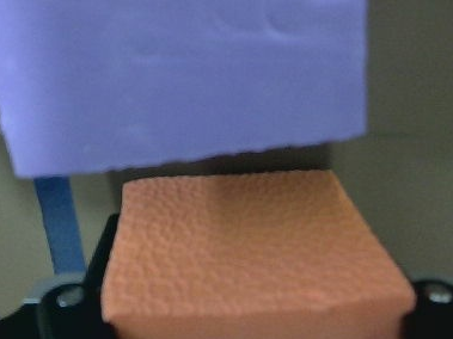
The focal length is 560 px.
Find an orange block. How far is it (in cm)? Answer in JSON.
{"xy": [251, 283], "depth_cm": 11.0}
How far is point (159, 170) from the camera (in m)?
0.157
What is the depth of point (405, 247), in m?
0.165
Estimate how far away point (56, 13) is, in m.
0.084
